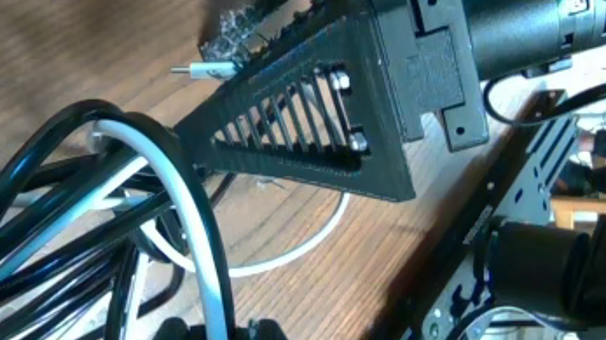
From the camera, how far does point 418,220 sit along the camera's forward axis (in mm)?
433

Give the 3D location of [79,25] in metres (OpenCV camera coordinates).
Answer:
(-0.096, -0.063, 0.232)

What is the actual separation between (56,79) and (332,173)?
0.413ft

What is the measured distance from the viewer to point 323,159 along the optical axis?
18.7 centimetres

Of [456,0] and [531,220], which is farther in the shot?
[531,220]

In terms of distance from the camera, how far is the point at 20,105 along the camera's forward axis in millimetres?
216

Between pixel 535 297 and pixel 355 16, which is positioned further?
pixel 535 297

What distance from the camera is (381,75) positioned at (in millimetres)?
164

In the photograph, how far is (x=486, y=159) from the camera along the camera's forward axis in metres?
0.500

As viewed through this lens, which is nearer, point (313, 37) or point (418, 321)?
point (313, 37)

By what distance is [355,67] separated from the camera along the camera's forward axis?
0.167 metres

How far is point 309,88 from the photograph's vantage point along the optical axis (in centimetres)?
17.9

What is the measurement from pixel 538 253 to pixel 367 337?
0.126 m

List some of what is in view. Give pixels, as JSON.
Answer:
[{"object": "soft white cord", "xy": [185, 210]}]

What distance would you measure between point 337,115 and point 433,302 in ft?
0.841

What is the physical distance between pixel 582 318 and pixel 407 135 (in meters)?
0.254

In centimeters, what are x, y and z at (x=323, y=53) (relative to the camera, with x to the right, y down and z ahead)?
(0.6, -3.4, 16.7)

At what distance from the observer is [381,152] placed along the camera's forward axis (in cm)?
17.8
